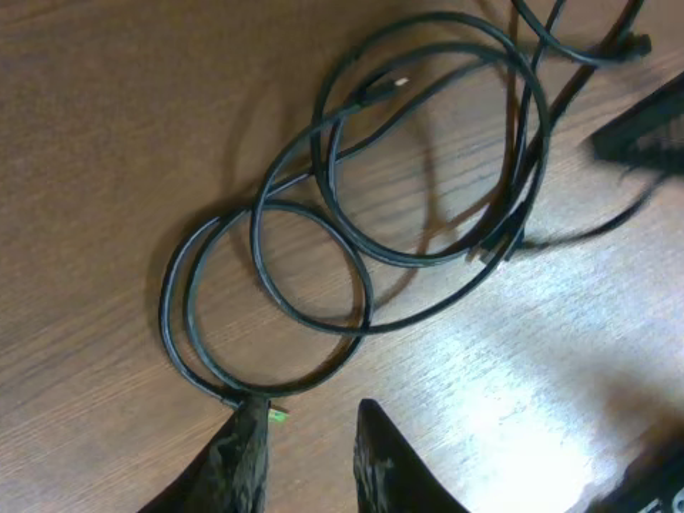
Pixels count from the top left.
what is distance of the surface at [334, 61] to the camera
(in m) 0.277 metres
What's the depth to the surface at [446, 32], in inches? 11.9 inches
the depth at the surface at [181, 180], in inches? 10.0 inches
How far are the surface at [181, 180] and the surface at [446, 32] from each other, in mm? 195 millimetres
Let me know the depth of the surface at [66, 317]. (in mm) 239 millimetres
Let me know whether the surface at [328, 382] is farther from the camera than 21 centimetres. Yep
